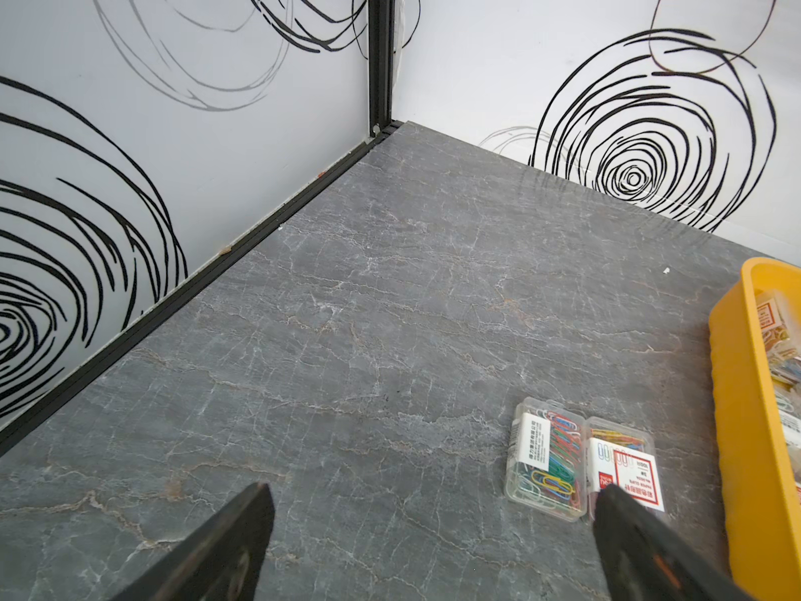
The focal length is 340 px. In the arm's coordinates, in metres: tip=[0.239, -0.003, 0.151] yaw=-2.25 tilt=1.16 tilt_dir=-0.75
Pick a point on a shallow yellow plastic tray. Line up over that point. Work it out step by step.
Shallow yellow plastic tray: pixel (772, 560)
Where the gripper would land: (395, 551)
Error right in the image ≈ 0.211 m
Error up in the image ≈ -0.005 m
Image right, in the arm's axes = (cos(yaw), sin(yaw)) = (cos(-2.25), sin(-2.25)) = (-0.628, -0.778)
Image up, in the arm's axes = (-sin(yaw), cos(yaw)) = (0.778, -0.628)
Move = error right · image right + error up · image up = 0.211 · (-0.628, -0.778) + (-0.005) · (0.778, -0.628) = (-0.136, -0.161) m
Target = tip + move = (0.239, -0.003) + (-0.136, -0.161) = (0.103, -0.164) m
Distance to move = √((-0.136)² + (-0.161)²) = 0.211 m
Lined up before the move (within 0.02 m)? 0.211 ≥ 0.02, so no
